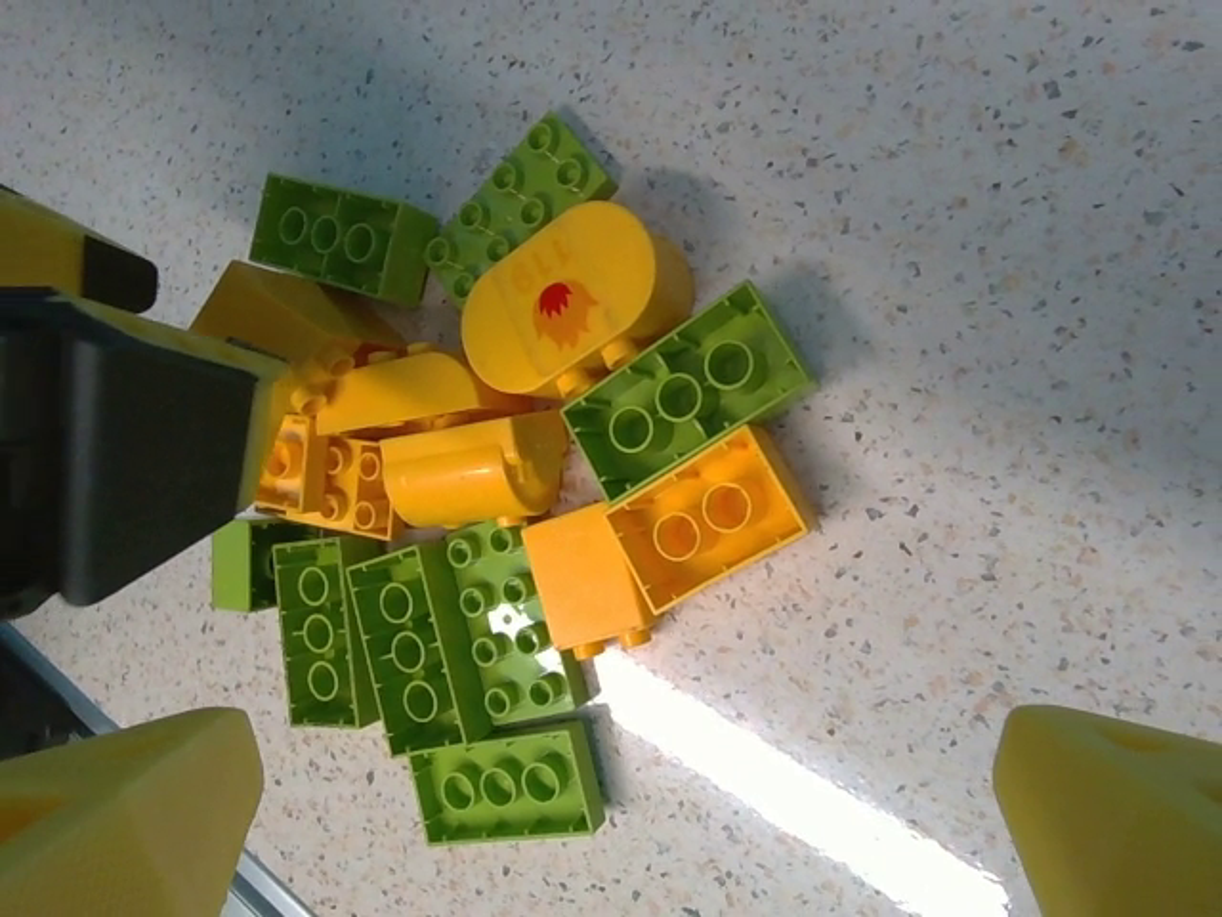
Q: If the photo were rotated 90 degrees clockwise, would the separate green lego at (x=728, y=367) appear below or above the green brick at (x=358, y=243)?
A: Below
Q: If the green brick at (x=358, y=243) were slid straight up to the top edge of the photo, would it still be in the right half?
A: No
